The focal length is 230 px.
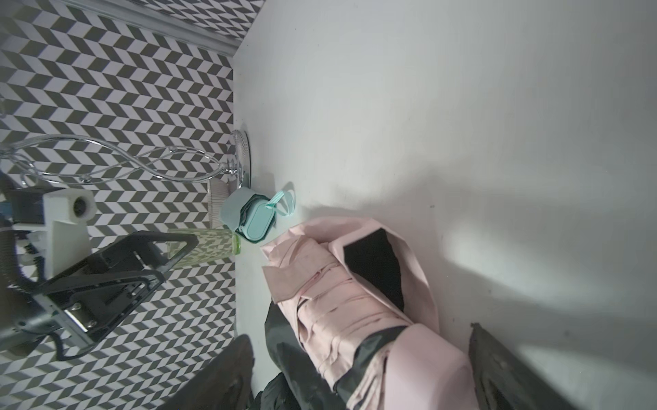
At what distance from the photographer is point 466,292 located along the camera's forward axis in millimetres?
99

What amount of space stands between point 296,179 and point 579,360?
0.786 feet

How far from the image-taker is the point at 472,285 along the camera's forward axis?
3.82 inches

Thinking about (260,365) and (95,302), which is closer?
(95,302)

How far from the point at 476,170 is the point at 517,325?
0.057m

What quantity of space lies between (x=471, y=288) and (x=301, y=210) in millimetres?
181

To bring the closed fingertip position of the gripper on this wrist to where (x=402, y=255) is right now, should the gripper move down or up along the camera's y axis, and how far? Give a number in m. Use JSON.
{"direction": "up", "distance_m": 0.029}

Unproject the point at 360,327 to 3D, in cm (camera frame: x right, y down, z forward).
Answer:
(0.8, 4.8, 10.2)

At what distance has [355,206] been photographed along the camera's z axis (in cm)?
16.6

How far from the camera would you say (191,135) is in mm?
548

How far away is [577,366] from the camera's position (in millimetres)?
70

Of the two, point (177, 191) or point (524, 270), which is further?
point (177, 191)

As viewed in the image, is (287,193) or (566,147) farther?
(287,193)

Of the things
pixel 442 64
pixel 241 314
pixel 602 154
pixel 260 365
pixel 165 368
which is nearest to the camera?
pixel 602 154

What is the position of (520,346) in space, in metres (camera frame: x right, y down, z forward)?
(0.064, 0.045, 0.082)

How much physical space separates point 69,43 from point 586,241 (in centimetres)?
72.9

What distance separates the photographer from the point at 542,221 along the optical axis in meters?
0.077

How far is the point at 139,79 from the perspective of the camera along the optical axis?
1.562 ft

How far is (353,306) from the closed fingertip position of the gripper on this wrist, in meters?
0.019

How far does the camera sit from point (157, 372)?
641mm

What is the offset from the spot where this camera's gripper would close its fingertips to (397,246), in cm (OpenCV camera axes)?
(3.0, -3.3, 3.1)

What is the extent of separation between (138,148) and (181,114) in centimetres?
11.4

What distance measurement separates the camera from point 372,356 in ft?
0.296

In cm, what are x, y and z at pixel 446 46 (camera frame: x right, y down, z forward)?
(4.9, -7.2, 10.7)

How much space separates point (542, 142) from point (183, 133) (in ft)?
2.154

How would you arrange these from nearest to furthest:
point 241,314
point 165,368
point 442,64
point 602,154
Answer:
point 602,154 < point 442,64 < point 241,314 < point 165,368

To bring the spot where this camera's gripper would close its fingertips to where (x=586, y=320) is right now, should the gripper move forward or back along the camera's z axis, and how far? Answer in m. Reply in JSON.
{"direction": "back", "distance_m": 0.027}
